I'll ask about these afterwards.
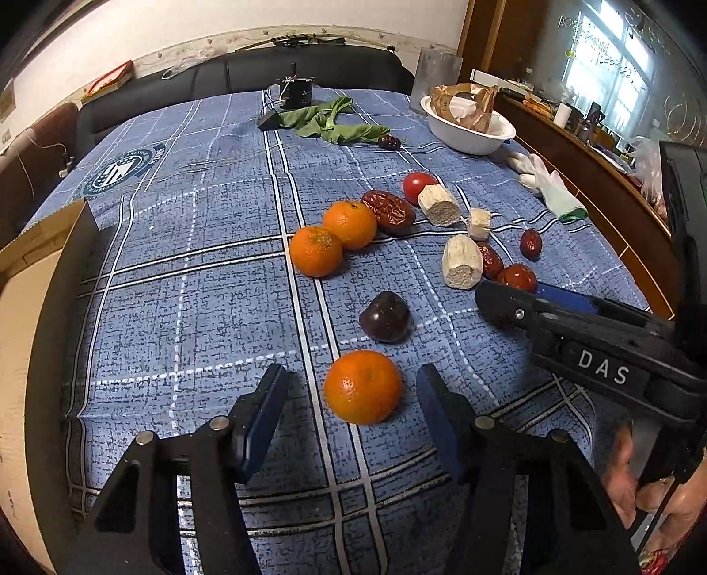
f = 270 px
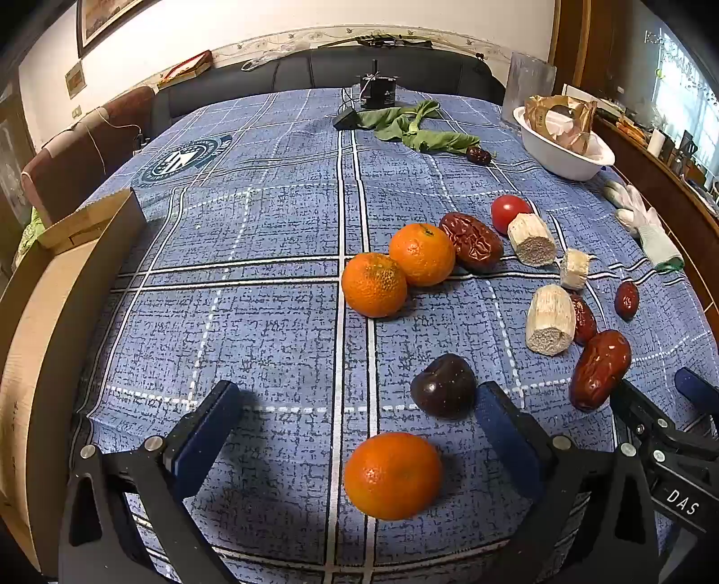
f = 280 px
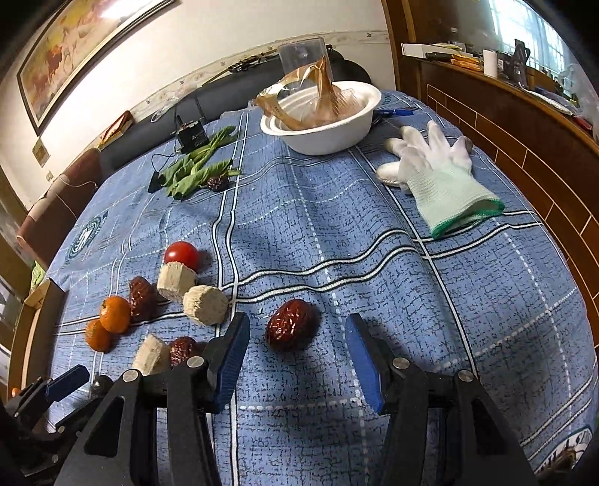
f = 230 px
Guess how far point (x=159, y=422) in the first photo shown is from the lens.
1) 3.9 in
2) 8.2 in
1
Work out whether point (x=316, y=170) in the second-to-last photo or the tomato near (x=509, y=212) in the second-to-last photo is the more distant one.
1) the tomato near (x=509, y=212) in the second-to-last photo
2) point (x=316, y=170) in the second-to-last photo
2
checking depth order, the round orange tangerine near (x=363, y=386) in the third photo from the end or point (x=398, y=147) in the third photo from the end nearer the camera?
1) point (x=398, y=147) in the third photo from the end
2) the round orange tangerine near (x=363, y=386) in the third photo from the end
2
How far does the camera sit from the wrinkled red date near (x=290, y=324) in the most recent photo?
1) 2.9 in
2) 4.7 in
2
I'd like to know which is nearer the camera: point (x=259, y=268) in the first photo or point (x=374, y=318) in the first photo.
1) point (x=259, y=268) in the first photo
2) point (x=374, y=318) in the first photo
2
